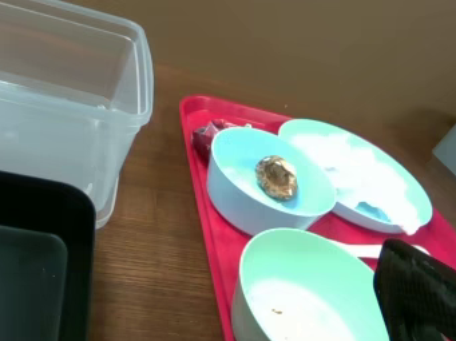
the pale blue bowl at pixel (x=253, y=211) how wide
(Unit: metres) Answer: about 0.109 metres
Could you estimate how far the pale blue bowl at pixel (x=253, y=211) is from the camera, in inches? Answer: about 13.8 inches
